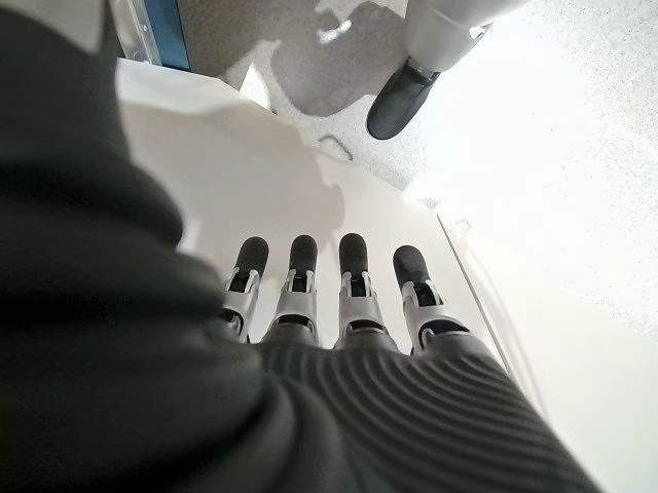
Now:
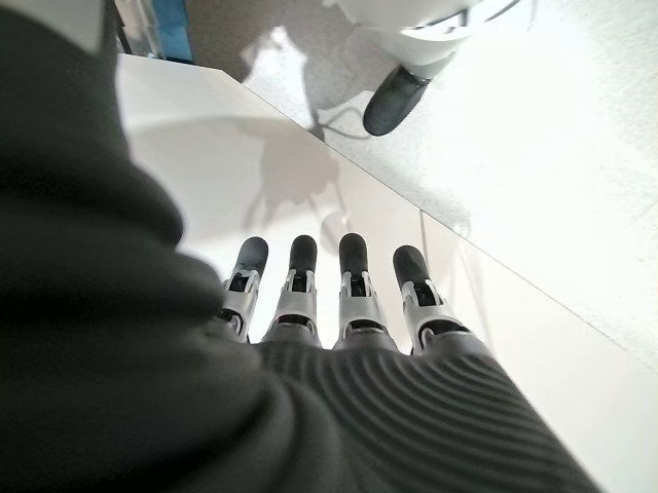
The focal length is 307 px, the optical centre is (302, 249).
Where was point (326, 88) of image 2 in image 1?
[326, 95]
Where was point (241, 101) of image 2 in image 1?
[240, 109]
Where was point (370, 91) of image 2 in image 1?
[372, 95]
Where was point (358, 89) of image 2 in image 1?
[358, 94]
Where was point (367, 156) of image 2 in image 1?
[372, 161]
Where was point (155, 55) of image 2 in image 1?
[151, 62]
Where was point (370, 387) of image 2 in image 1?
on the gripper
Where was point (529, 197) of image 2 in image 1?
[544, 194]
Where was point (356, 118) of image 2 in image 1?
[358, 123]
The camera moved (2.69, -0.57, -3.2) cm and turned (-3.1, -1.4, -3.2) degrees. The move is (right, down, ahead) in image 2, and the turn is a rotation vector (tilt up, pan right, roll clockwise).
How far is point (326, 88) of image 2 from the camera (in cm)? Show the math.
Match in image 1: (326, 95)
Lens distortion: small
With the camera's turn undone = (326, 95) rotated by (3.1, 1.4, 3.2) degrees = (344, 75)
Disparity in x = 344 - 326 = 18 px
Pixels from centre = 344 - 302 = 42 px
Depth = (focal length · move right - pixels from centre · move ahead) / disparity = (307 · 2.69 - 42 · (-3.2)) / 18 = (825.83 - (-134.4)) / 18 = 960.23 / 18 = 53.3 cm
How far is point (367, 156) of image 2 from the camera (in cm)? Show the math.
Match in image 1: (372, 161)
Lens distortion: small
With the camera's turn undone = (372, 161) rotated by (3.1, 1.4, 3.2) degrees = (387, 147)
Disparity in x = 387 - 367 = 20 px
Pixels from centre = 387 - 302 = 85 px
Depth = (focal length · move right - pixels from centre · move ahead) / disparity = (307 · 2.69 - 85 · (-3.2)) / 20 = (825.83 - (-272)) / 20 = 1097.83 / 20 = 54.9 cm
